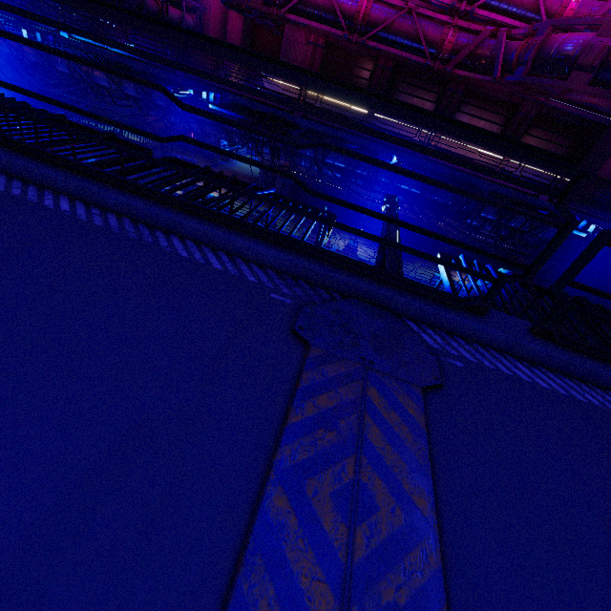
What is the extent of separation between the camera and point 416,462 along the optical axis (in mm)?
1548

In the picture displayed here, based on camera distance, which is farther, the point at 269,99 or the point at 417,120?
the point at 269,99

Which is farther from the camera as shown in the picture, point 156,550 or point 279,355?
point 279,355

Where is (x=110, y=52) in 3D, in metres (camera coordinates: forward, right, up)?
(12.77, -8.16, 10.60)

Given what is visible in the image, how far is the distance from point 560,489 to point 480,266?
3760mm

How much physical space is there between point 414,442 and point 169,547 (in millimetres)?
1210

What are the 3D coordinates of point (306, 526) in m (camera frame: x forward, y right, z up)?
(1.20, 0.01, -0.87)

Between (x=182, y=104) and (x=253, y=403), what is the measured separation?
2263mm

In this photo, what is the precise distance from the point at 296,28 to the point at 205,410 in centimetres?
2797

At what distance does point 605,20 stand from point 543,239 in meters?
8.03

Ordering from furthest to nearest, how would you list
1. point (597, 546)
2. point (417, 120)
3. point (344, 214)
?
1. point (344, 214)
2. point (417, 120)
3. point (597, 546)

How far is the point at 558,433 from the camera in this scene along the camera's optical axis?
6.62 feet

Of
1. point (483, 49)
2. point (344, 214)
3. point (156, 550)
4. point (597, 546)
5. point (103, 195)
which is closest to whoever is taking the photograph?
point (156, 550)

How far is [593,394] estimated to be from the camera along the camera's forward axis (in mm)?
2477

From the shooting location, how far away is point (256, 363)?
1812 millimetres

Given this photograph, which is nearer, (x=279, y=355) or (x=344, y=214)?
(x=279, y=355)

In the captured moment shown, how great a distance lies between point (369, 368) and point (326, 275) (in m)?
0.97

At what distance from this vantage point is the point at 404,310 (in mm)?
2627

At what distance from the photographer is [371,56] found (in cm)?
2095

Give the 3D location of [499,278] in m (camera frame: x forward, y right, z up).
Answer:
(2.54, 1.61, 0.23)

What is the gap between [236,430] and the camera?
146 cm

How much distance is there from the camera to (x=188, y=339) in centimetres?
182

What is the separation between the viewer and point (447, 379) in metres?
2.15
